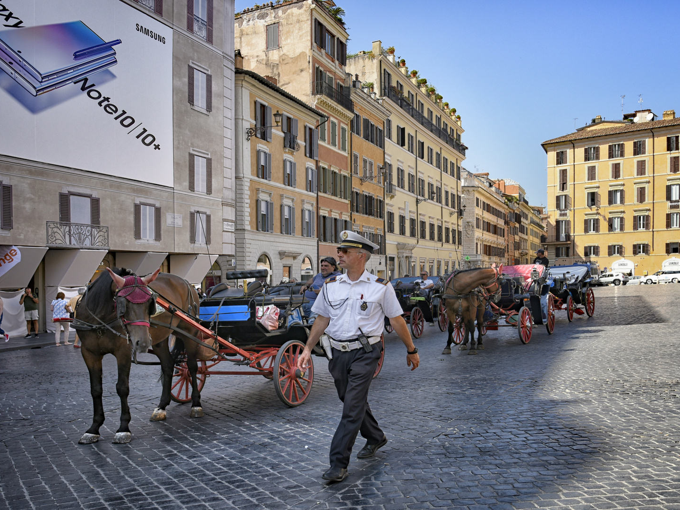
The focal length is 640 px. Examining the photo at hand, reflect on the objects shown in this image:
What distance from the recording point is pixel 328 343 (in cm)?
518

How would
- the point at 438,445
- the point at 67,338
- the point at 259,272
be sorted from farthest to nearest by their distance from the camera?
the point at 67,338 > the point at 259,272 > the point at 438,445

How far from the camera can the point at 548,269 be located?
19.6 meters

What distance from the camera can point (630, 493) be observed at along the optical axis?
14.5 feet

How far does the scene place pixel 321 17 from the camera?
3762cm

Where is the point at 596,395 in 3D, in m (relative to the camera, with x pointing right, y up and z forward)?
(3.17, -1.74, 7.91)

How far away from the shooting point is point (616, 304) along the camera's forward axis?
27.6 metres

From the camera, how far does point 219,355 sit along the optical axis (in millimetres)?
7940

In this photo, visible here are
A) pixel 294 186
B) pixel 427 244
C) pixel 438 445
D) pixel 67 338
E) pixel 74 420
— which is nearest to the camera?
pixel 438 445

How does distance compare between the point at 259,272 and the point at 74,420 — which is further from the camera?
the point at 259,272

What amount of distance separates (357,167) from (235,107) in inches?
557

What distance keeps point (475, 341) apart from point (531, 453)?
349 inches

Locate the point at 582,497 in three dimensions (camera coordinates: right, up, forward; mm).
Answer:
(1661, -1661, 4369)

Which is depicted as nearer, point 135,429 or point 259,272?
point 135,429

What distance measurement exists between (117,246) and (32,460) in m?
19.1

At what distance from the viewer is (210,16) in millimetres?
28903

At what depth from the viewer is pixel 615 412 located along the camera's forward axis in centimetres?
691

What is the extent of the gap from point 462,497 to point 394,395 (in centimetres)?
391

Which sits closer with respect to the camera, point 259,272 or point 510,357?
point 259,272

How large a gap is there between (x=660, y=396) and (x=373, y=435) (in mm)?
4311

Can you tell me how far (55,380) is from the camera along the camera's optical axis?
34.4ft

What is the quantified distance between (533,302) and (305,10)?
26249 millimetres

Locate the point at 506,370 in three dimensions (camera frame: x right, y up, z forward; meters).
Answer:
(2.68, -1.86, 10.24)
